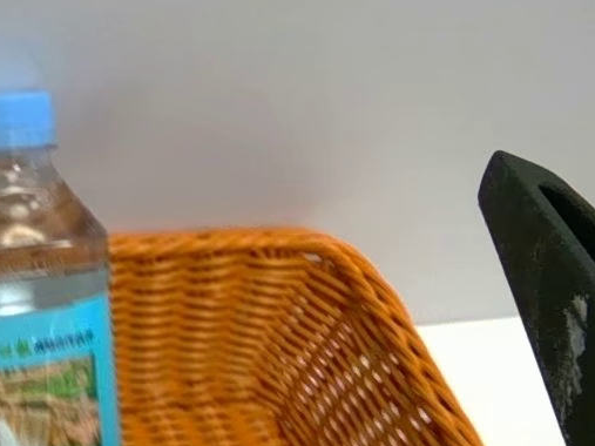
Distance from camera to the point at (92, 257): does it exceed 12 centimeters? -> Yes.
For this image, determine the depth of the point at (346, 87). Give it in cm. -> It's roughly 32.5 centimeters from the lens.
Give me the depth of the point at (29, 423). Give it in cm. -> 23.5 centimeters or so.
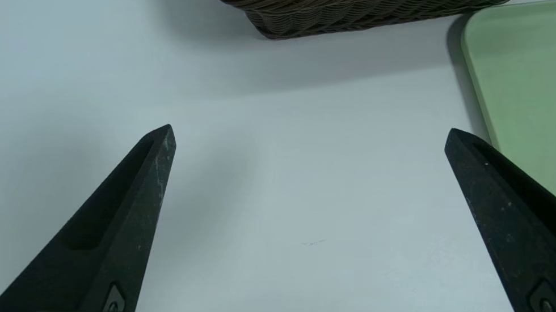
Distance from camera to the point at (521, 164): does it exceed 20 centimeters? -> Yes.
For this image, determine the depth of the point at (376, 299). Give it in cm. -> It's roughly 25.9 centimeters from the lens.
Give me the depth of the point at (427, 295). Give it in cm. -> 26.0 centimeters or so.
